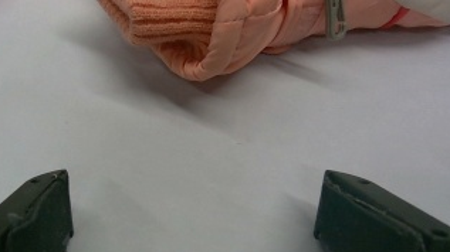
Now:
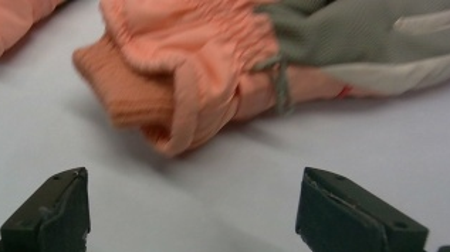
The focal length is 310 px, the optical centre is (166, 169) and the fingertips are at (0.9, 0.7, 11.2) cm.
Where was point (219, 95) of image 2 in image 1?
[268, 1]
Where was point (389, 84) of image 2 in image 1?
[448, 8]
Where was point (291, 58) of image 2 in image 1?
out of view
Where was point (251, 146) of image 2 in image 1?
[290, 80]
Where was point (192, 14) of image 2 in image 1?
out of view
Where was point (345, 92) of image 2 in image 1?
[398, 18]
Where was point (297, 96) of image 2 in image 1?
[346, 18]
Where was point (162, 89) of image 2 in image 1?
out of view
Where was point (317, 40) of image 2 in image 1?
out of view
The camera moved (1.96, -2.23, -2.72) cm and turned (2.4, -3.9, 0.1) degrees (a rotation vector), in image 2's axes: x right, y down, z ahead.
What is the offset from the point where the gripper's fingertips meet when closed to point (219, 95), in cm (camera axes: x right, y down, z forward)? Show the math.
Same point in image 1: (268, 1)
Lens distortion: small
Corrected for the turn = (268, 1) rotated by (-2.4, 3.9, -0.1) degrees = (289, 13)
Parallax in y = 13 − 95 = -82 px
Pixels from centre = 13 − 169 = -156 px
Depth = (focal length × move down − pixels from centre × move ahead) / parallax = (310 × (-2.23) − (-156) × (-2.72)) / (-82) = (-691.3 − 424.32) / (-82) = -1115.62 / (-82) = 13.6 cm
Right of the camera = (x − centre x) × depth / focal length = (219 − 166) × 13.6 / 310 = 2.3 cm
Down from the camera = (y − centre y) × depth / focal length = (95 − 169) × 13.6 / 310 = -3.2 cm
Offset = (right, down, depth) − fingertips = (2.3, -3.2, 13.6) − (0.9, 0.7, 11.2) = (1.4, -3.9, 2.4) cm
Would closing now pinch that exact spot? no
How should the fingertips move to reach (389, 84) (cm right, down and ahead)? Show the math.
Same point in image 1: (448, 8)
Lens distortion: small
Corrected for the turn = (448, 8) rotated by (-2.4, 3.9, -0.1) degrees = (482, 13)
Parallax in x = 482 − 389 = 93 px
Pixels from centre = 482 − 166 = 316 px
Depth = (focal length × move right − pixels from centre × move ahead) / parallax = (310 × 1.96 − 316 × (-2.72)) / 93 = (607.6 − (-859.52)) / 93 = 1467.12 / 93 = 15.8 cm
Right of the camera ≈ 11.5 cm
Down from the camera ≈ -4.4 cm
Offset = (right, down, depth) − fingertips = (11.5, -4.4, 15.8) − (0.9, 0.7, 11.2) = (10.6, -5.1, 4.6) cm
Would closing now pinch that exact spot? no
